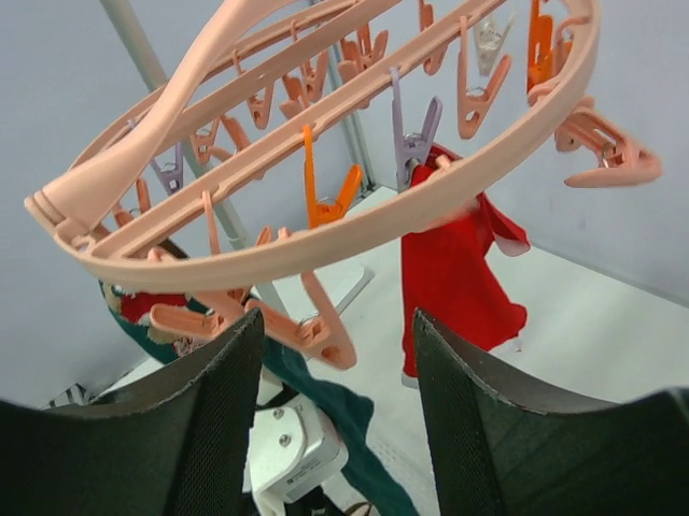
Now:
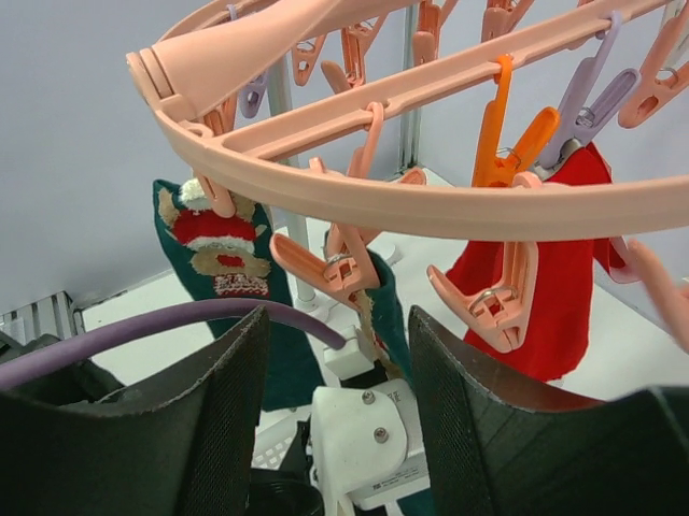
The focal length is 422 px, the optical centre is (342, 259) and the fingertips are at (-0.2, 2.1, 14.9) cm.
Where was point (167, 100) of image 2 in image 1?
[60, 225]
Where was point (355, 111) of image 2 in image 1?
[195, 200]
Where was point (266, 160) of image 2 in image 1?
[126, 258]
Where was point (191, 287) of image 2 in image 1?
[158, 356]
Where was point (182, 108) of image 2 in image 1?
[74, 227]
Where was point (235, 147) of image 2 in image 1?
[102, 254]
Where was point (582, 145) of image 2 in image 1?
[419, 163]
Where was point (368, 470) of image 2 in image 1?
[275, 469]
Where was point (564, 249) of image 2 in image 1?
[440, 238]
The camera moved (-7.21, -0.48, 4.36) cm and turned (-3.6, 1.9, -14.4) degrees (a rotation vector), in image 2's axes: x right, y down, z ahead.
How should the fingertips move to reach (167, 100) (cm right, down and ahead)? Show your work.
Match in image 1: (60, 225)
Lens distortion: small
Corrected for the turn = (60, 225) rotated by (3.6, -1.9, 14.4) degrees = (57, 124)
Disparity in x = 57 − 167 = -110 px
Pixels from centre = 57 − 342 = -285 px
Depth = (focal length × move right − pixels from centre × move ahead) / disparity = (422 × (-7.21) − (-285) × 4.36) / (-110) = (-3042.62 − (-1242.6)) / (-110) = -1800.02 / (-110) = 16.4 cm
Right of the camera = (x − centre x) × depth / focal length = (167 − 342) × 16.4 / 422 = -6.8 cm
Down from the camera = (y − centre y) × depth / focal length = (100 − 259) × 16.4 / 422 = -6.2 cm
From the fingertips = (right, down, depth) − fingertips = (-6.8, -6.2, 16.4) − (-0.2, 2.1, 14.9) = (-6.6, -8.3, 1.5) cm
Would closing now pinch that exact spot? no
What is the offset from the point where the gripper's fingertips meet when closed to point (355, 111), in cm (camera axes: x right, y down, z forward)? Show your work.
Match in image 1: (195, 200)
Lens distortion: small
Corrected for the turn = (195, 200) rotated by (3.6, -1.9, 14.4) degrees = (200, 135)
Disparity in x = 200 − 355 = -155 px
Pixels from centre = 200 − 342 = -142 px
Depth = (focal length × move right − pixels from centre × move ahead) / disparity = (422 × (-7.21) − (-142) × 4.36) / (-155) = (-3042.62 − (-619.12)) / (-155) = -2423.5 / (-155) = 15.6 cm
Right of the camera = (x − centre x) × depth / focal length = (355 − 342) × 15.6 / 422 = 0.5 cm
Down from the camera = (y − centre y) × depth / focal length = (111 − 259) × 15.6 / 422 = -5.5 cm
From the fingertips = (right, down, depth) − fingertips = (0.5, -5.5, 15.6) − (-0.2, 2.1, 14.9) = (0.7, -7.6, 0.7) cm
Would closing now pinch that exact spot? no
